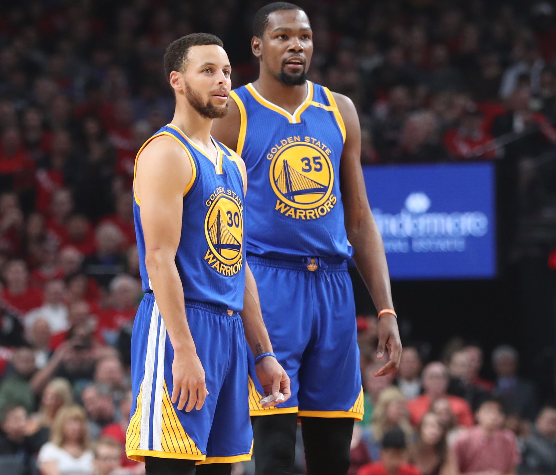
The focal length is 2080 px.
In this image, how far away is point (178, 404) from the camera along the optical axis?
6839mm

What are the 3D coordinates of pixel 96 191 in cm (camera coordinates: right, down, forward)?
(-199, -51, 2278)

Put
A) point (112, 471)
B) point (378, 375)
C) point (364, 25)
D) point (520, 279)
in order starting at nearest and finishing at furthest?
point (378, 375) < point (112, 471) < point (520, 279) < point (364, 25)

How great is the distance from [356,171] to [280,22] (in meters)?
0.74

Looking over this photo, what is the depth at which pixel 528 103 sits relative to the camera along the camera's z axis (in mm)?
23084

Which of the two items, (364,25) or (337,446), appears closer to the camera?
(337,446)

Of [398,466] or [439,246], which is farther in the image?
[439,246]

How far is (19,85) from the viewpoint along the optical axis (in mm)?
25435

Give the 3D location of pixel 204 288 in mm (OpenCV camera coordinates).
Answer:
(-251, 175, 7089)

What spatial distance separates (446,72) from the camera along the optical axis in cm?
2707

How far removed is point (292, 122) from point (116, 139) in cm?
1621

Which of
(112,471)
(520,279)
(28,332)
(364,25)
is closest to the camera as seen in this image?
(112,471)

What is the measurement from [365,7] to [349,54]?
4745 mm

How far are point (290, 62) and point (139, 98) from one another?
1817 centimetres

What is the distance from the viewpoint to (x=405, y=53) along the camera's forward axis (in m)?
27.9

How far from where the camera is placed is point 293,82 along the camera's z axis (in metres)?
8.34

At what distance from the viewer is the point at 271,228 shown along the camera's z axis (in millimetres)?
8180

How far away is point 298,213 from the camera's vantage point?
8.16 meters

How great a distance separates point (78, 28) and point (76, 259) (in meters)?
7.83

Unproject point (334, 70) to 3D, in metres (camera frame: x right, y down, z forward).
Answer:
(0.68, -2.03, 25.39)

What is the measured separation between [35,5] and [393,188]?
10.0 m

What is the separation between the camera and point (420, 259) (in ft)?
64.7
